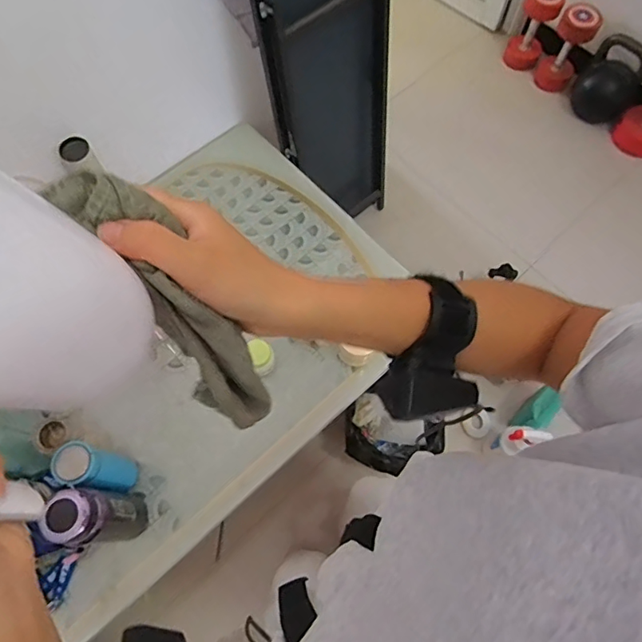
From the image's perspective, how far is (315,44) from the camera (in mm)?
1181

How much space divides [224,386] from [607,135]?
189.6 cm

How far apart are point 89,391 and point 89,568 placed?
804mm

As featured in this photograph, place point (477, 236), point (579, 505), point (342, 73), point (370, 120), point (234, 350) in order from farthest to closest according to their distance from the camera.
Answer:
point (477, 236)
point (370, 120)
point (342, 73)
point (234, 350)
point (579, 505)

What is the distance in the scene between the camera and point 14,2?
80.9cm

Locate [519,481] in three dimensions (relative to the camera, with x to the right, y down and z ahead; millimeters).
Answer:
(105, 85, 264)

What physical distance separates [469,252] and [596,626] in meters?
1.528

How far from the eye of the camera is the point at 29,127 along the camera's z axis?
0.908 metres

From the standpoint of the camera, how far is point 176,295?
0.262 m

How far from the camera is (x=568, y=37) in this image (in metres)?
1.744

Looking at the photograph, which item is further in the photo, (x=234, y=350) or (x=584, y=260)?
(x=584, y=260)

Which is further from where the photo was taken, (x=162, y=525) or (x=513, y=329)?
(x=162, y=525)

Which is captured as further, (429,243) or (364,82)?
(429,243)

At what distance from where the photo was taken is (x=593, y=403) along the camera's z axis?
0.999 feet

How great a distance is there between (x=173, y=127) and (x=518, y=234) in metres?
1.056

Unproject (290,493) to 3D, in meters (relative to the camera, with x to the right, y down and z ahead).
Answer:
(-0.098, 0.549, 1.593)

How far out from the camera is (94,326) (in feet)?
0.719

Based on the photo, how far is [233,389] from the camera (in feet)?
1.000

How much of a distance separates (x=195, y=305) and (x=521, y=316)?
0.218 meters

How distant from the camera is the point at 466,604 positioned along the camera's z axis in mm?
250

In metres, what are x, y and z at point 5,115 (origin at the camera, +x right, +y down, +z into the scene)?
(-0.556, -0.363, 0.882)

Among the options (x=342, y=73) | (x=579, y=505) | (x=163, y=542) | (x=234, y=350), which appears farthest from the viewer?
(x=342, y=73)

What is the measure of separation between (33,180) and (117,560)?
0.713 metres
